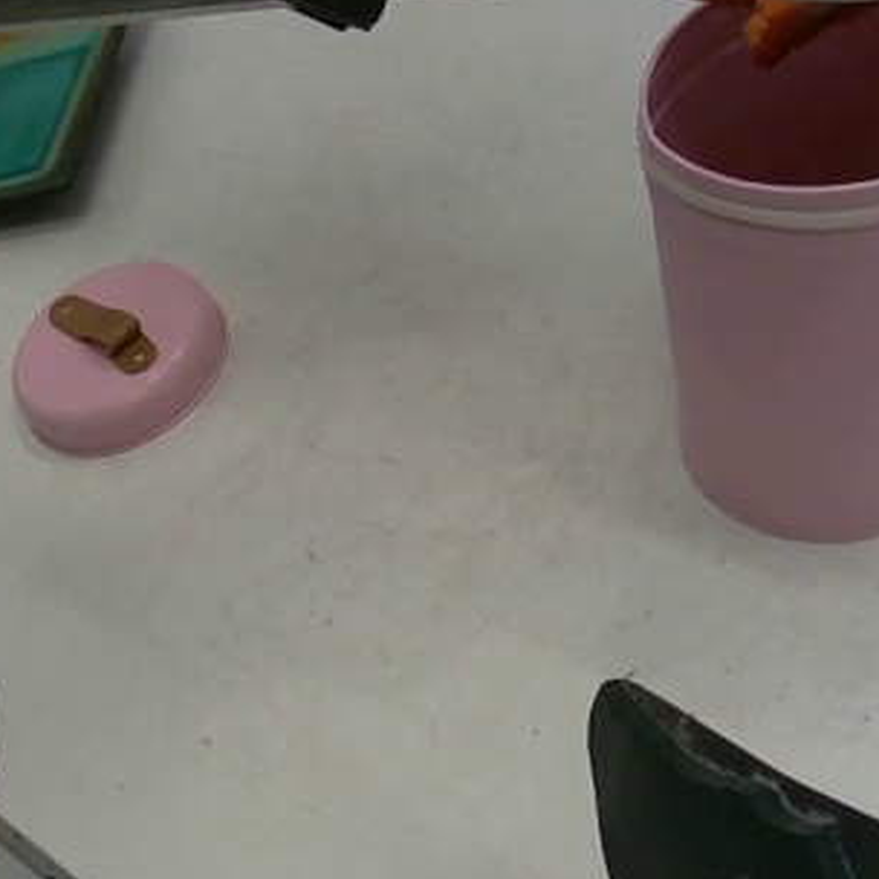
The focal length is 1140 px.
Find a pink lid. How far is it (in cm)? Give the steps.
Position in the image: (131, 348)
Edge pixels: (32, 423), (206, 293)
Apparent span = sqrt((206 - 32)^2 + (423 - 293)^2) = 217 px
True span ≈ 10.3 cm
Depth = focal length * true span / apparent span = 1140 * 10.3 / 217 = 54.1 cm
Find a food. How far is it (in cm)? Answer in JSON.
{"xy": [785, 21], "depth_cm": 29.3}
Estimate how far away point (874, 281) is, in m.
0.29
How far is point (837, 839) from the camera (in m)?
0.09
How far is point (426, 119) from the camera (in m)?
0.59
